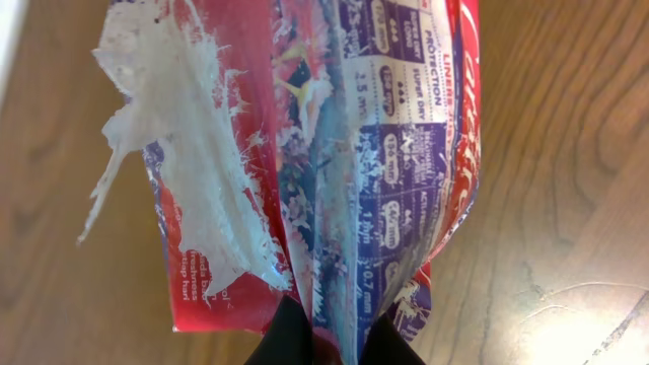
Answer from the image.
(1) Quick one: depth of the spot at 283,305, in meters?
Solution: about 0.074 m
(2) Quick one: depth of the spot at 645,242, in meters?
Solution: about 0.197 m
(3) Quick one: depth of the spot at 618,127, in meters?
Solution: about 0.198 m
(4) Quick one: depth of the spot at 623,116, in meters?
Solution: about 0.197 m
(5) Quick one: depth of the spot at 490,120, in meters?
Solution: about 0.217 m
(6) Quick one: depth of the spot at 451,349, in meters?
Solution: about 0.232 m
